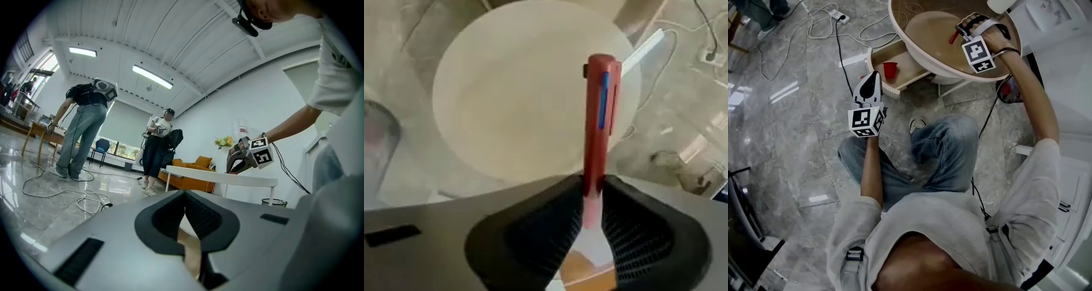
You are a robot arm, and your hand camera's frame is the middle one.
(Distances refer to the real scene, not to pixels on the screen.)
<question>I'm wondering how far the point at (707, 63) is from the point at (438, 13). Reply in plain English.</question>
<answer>Estimated: 1020mm.</answer>
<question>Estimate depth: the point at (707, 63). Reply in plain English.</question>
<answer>Close to 582mm.</answer>
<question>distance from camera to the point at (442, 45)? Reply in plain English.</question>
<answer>That's 413mm.</answer>
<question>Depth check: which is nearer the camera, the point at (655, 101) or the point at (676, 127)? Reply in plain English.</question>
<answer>Closer: the point at (655, 101)</answer>
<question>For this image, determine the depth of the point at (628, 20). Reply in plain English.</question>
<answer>Roughly 362mm.</answer>
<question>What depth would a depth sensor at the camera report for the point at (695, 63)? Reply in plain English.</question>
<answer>Its depth is about 576mm.</answer>
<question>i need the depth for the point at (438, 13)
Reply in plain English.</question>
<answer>Roughly 363mm.</answer>
